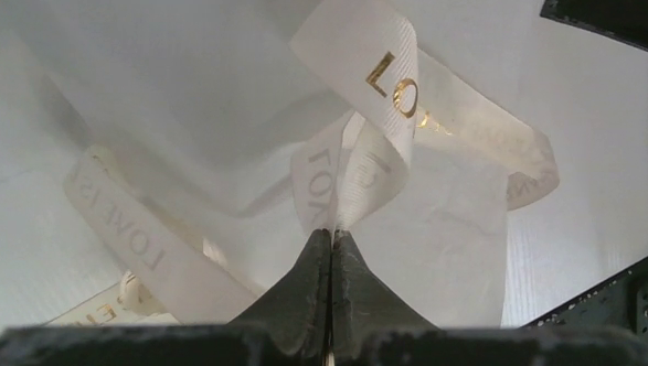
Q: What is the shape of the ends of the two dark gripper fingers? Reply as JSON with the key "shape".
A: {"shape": "tapered"}
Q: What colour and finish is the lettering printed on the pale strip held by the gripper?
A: The lettering is shiny gold.
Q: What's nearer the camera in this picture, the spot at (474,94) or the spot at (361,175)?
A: The spot at (361,175).
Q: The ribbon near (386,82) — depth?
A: 162 millimetres.
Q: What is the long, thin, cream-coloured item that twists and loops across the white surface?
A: a ribbon
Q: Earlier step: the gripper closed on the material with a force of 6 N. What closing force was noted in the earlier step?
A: 6 N
